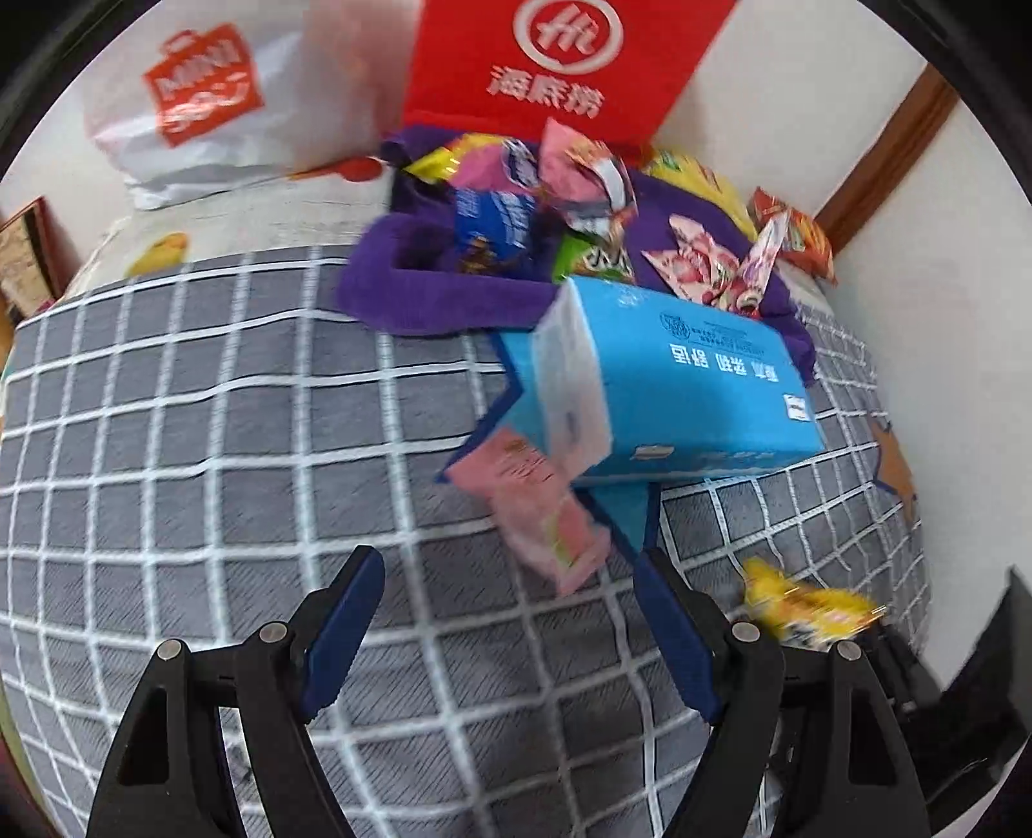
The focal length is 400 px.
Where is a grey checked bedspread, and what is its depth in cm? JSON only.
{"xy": [224, 451], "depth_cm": 14.3}
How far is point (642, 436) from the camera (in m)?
0.138
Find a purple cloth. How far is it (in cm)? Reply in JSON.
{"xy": [418, 289], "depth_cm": 16.5}
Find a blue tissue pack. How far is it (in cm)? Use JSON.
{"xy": [677, 394], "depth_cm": 14.8}
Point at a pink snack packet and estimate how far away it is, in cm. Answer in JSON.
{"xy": [535, 510], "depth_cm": 14.4}
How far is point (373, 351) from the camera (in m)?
0.184
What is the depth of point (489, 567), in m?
0.158
